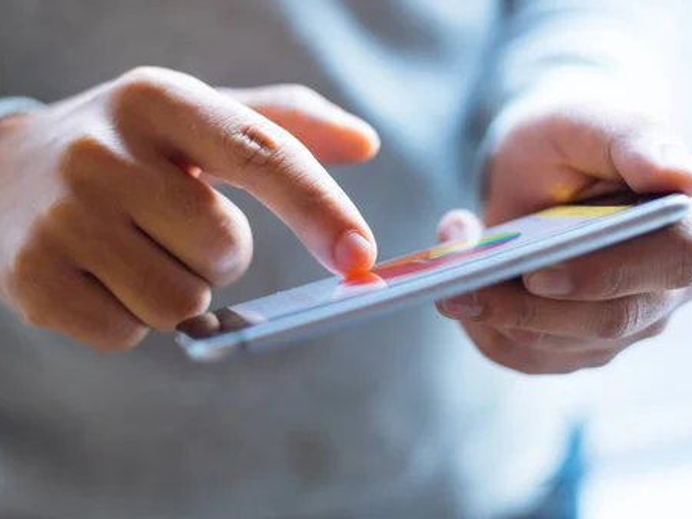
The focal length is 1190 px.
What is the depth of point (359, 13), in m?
0.51
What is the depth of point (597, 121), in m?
0.42
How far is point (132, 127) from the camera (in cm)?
37.2
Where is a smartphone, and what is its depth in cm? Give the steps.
Pixel: (429, 273)
Endpoints: (181, 346), (686, 199)
Size in pixels = sqrt((686 - 181)^2 + (346 - 199)^2) = 526 px
True size: about 15.3 cm
Depth = focal length * true size / size in pixels = 1190 * 15.3 / 526 = 34.6 cm
